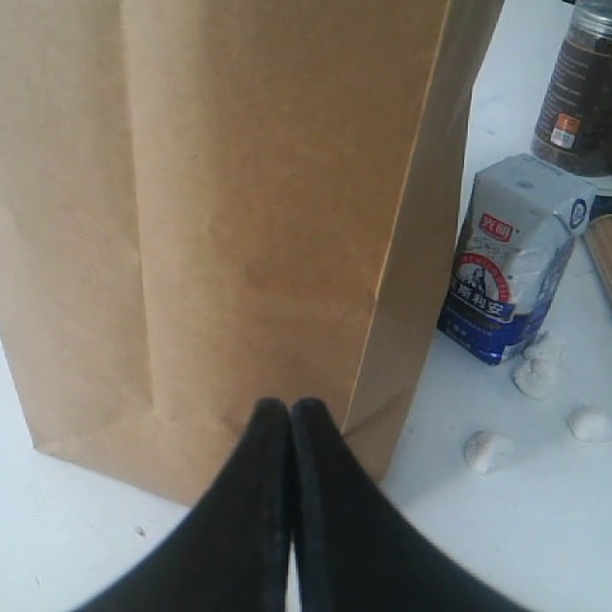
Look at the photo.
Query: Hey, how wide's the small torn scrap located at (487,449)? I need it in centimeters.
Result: ~2.2 centimeters.
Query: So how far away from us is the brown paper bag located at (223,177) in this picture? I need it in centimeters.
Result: ~16.1 centimeters.
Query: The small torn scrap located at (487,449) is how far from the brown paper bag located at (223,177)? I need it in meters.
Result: ~0.195 meters.
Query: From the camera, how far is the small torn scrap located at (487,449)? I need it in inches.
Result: ~11.2 inches.
